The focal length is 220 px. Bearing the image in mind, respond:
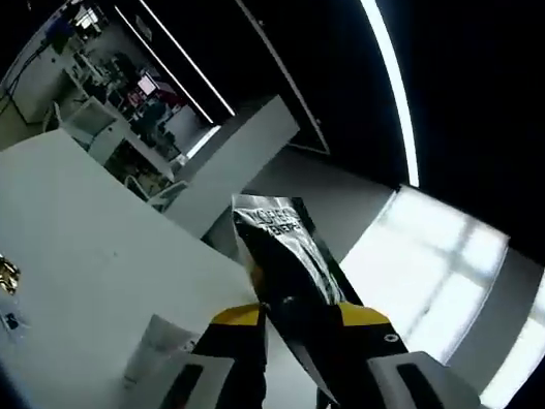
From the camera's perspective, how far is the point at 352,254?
2496mm

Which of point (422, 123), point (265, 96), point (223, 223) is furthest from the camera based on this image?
point (223, 223)

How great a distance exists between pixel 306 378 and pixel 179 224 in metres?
2.76

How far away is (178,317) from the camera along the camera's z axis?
497 millimetres

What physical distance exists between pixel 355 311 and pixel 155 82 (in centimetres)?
589.2

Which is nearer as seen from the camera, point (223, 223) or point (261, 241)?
point (261, 241)

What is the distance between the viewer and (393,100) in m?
1.84

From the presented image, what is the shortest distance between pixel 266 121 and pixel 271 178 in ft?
3.88

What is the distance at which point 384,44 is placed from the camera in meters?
1.16

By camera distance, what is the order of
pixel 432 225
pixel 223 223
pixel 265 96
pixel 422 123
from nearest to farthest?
1. pixel 422 123
2. pixel 432 225
3. pixel 265 96
4. pixel 223 223

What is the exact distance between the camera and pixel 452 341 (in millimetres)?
1285

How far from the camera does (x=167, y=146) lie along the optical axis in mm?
3469

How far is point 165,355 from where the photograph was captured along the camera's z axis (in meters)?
0.21

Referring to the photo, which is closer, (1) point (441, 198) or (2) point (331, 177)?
(1) point (441, 198)

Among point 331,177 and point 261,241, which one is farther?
point 331,177

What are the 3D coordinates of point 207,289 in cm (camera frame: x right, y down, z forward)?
(-26.4, 33.2, 79.2)

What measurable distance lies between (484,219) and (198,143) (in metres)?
6.25

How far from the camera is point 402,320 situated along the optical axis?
174.0 cm

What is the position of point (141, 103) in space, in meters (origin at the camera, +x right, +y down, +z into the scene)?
(-2.989, -2.189, 3.839)

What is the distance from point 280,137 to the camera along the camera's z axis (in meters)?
3.27

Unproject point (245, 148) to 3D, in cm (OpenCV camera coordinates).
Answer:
(-39.6, -80.3, 305.5)

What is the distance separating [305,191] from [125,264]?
3.09m

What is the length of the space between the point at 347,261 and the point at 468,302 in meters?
1.57
